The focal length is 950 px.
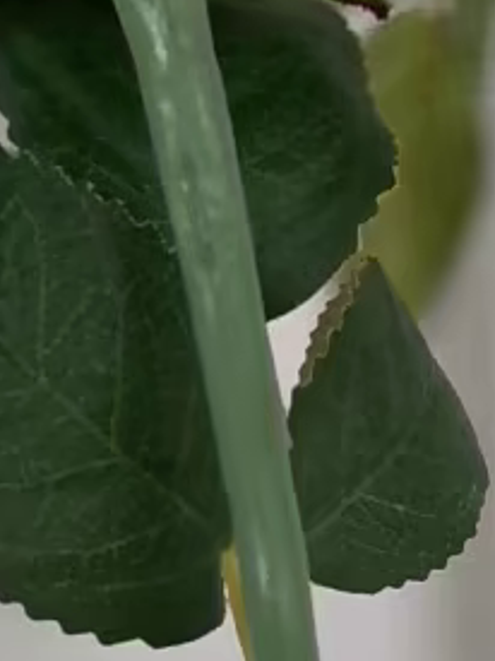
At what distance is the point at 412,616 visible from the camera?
248 mm

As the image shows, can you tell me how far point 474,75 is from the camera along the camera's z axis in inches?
8.75

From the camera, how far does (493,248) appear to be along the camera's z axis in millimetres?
229

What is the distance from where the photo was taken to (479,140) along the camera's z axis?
22.5 centimetres

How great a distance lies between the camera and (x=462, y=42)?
22.1 cm

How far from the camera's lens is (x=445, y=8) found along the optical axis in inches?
8.70

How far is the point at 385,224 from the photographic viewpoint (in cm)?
23.1
